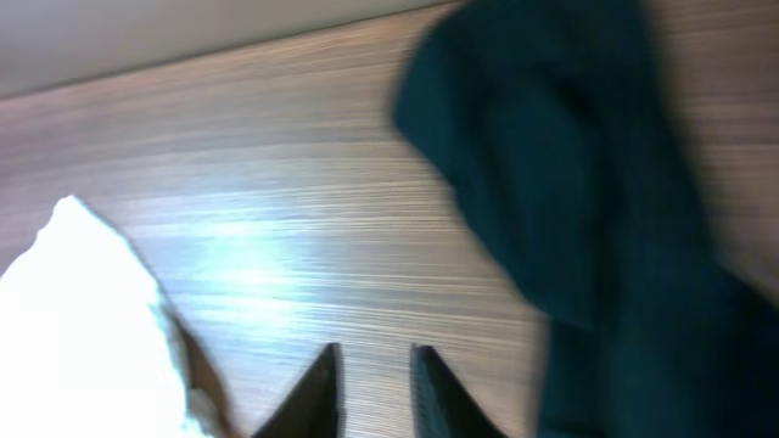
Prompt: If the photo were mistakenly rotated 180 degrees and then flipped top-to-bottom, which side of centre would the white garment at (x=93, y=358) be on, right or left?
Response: right

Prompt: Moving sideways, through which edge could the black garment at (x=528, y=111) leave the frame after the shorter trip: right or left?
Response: right

